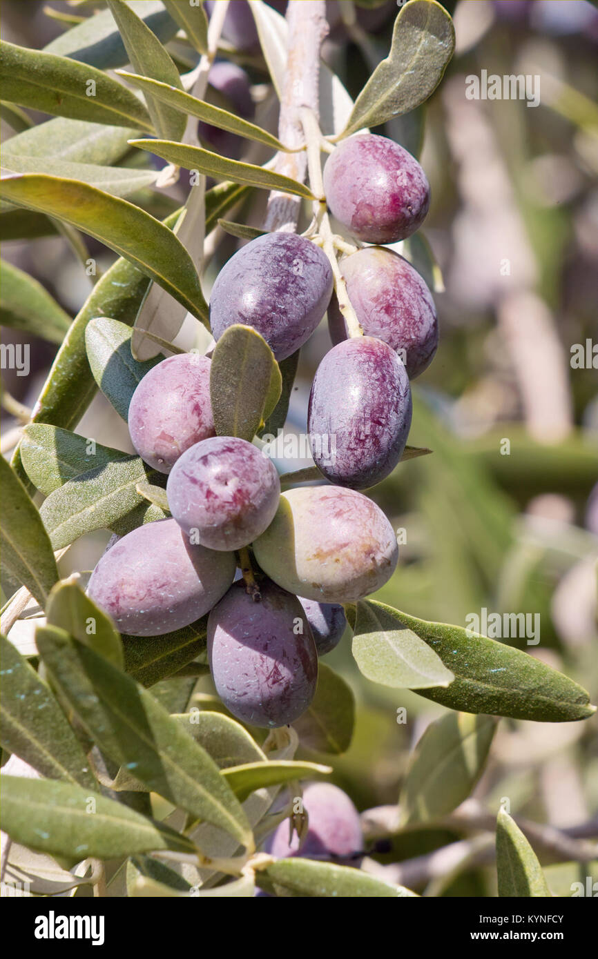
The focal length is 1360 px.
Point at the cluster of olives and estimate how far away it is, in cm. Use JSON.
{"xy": [242, 475], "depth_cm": 18.3}
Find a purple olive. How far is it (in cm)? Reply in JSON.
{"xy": [359, 413], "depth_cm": 19.2}
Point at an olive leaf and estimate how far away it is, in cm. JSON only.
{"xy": [73, 352], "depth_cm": 23.9}
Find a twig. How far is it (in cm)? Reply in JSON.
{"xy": [324, 218], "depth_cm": 21.7}
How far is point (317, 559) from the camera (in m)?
0.188
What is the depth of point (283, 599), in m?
0.195
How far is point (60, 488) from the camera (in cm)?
20.6
